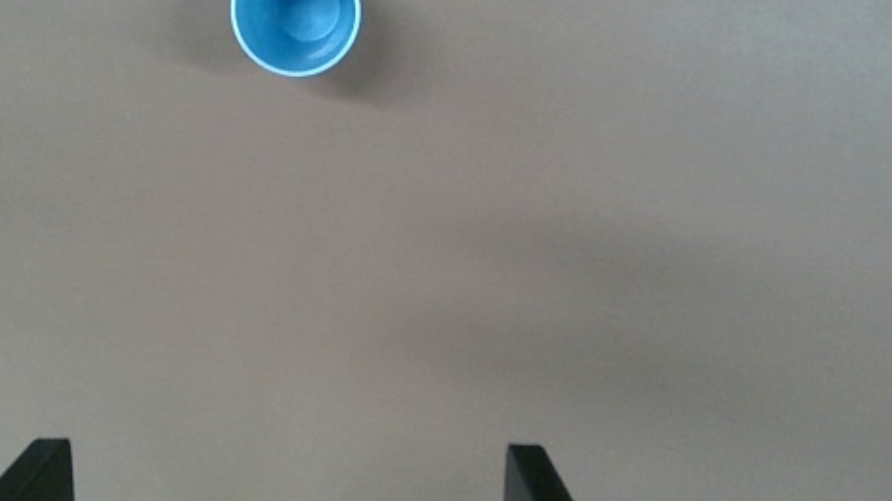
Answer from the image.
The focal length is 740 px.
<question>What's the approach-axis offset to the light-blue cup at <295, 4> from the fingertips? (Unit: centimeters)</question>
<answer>40.2</answer>
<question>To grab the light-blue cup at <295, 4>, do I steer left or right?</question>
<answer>left</answer>
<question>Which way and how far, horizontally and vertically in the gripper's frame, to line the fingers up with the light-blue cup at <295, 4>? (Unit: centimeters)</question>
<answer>left by 2.2 and up by 15.1</answer>
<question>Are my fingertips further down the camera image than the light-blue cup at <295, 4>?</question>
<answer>yes</answer>
